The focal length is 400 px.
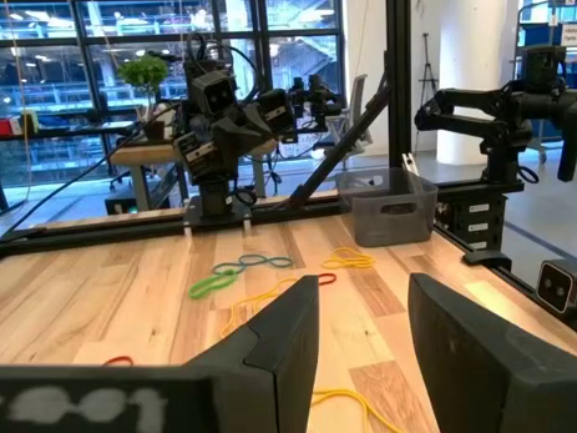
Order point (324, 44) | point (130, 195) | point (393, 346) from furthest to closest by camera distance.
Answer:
point (324, 44)
point (130, 195)
point (393, 346)

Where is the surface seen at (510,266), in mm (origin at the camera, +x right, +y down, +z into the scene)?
(305, 69, 524)

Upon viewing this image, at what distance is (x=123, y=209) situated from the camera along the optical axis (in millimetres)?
2739

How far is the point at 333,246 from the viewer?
642 millimetres

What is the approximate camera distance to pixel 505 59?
12.495 feet

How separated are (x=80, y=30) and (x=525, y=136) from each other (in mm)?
4464

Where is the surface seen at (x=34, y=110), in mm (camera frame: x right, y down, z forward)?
(-2467, -1034, 4216)

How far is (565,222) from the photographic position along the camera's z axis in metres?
2.780

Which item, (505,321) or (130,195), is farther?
(130,195)

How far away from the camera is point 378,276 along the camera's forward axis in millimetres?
531

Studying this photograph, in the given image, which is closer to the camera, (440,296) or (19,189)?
(440,296)

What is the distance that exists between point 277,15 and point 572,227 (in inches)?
131.95

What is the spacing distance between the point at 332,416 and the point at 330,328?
0.391 ft

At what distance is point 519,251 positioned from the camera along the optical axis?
2.426 metres

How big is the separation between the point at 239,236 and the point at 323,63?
3.889 m

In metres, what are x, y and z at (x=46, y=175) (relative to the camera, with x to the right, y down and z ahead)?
(-2.430, -0.414, 4.348)

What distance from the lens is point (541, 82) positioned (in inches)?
28.65

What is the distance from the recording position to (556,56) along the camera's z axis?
2.345 ft

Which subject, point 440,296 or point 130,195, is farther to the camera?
point 130,195

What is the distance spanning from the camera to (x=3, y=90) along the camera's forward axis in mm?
4168

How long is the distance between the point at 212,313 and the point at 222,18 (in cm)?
427.0

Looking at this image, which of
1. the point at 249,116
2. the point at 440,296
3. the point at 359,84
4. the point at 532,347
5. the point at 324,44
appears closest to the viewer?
the point at 532,347

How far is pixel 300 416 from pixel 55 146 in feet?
15.925
